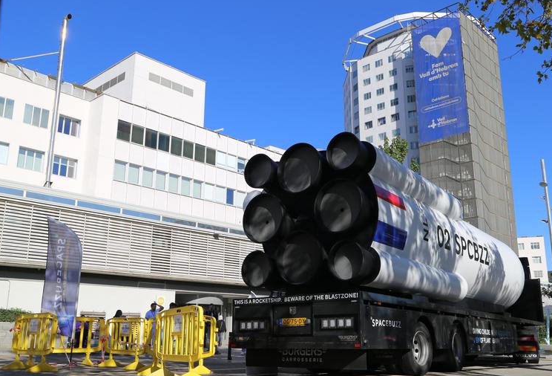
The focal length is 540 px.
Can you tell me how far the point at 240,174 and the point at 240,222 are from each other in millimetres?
3683

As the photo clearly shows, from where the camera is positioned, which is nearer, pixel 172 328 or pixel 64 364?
pixel 172 328

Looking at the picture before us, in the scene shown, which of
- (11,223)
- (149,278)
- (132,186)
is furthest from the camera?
(132,186)

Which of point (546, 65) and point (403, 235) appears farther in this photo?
point (546, 65)

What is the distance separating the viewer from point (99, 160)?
33266mm

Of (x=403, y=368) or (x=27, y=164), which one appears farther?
(x=27, y=164)

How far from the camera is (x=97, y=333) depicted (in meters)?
22.2

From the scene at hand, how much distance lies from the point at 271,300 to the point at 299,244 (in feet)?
3.66

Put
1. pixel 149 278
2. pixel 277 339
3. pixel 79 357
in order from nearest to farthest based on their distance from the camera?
1. pixel 277 339
2. pixel 79 357
3. pixel 149 278

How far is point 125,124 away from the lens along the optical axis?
34.7 meters

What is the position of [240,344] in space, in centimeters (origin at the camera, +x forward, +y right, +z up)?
(999, -67, -290)

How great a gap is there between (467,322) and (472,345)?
571 millimetres

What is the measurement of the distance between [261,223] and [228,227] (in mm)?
23845

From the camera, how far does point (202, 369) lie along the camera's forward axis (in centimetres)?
925

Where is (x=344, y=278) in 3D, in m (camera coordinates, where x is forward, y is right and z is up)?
(8.89, 1.13, -1.49)

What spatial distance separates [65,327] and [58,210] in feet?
47.6

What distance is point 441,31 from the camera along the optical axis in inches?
3144

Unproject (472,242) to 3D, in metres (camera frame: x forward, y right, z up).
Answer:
(13.46, 4.91, -1.36)

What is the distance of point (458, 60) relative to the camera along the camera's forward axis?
7645 cm

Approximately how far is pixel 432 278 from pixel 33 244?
18.7 metres

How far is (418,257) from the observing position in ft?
34.6

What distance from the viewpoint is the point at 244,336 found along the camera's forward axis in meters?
9.88

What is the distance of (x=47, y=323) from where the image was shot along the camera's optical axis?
11.4 metres
